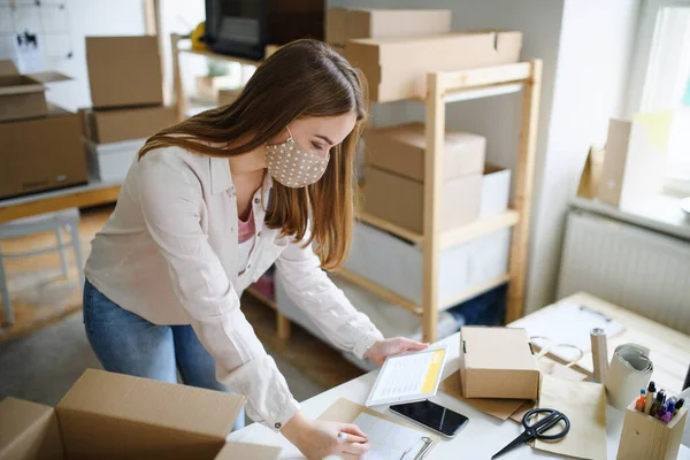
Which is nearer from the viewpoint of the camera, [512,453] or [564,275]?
[512,453]

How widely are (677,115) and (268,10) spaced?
1.54m

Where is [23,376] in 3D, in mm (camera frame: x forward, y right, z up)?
(2451, -1280, -584)

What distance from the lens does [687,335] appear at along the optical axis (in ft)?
5.95

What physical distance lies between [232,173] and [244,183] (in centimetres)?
6

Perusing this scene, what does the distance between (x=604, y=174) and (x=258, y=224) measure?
1218 mm

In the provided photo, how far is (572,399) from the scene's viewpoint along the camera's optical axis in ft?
3.92

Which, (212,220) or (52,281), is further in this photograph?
(52,281)

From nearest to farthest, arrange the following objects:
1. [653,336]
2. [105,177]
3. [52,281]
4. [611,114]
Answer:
[653,336], [611,114], [105,177], [52,281]

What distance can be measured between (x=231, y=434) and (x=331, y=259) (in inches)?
17.1

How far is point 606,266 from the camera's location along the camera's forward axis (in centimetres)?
200

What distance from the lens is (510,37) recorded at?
1894mm

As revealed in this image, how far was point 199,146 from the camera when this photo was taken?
1087 millimetres

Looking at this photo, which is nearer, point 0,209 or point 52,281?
point 0,209

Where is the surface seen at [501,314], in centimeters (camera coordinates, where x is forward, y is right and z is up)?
(232, 59, -32)

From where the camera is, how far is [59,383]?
7.86 feet

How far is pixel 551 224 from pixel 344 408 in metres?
1.25

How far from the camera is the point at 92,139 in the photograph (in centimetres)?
263

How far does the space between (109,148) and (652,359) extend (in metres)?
2.13

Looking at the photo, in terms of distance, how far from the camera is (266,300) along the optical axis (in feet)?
9.07

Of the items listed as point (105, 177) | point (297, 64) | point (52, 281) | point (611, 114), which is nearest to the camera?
point (297, 64)

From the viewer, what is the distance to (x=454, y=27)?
2199 mm

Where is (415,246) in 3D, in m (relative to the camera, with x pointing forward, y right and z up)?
(1.95, 0.22, -0.05)
